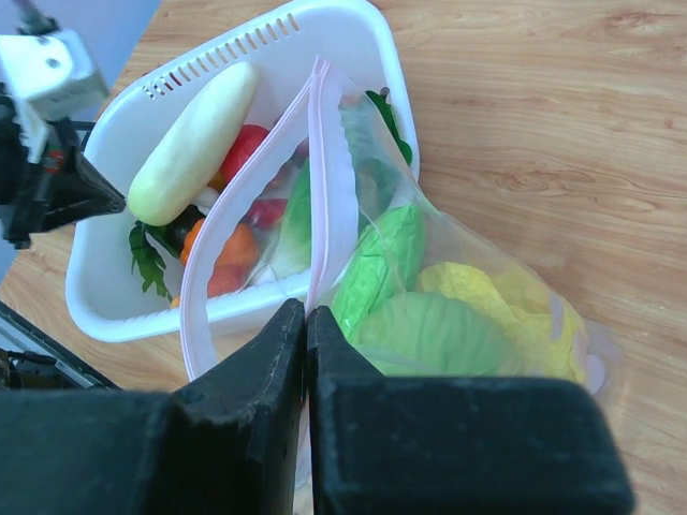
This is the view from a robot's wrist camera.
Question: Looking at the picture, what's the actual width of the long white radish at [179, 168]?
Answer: 2.4 in

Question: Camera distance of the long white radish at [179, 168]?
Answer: 18.1 in

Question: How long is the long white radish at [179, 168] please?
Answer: 7.7 in

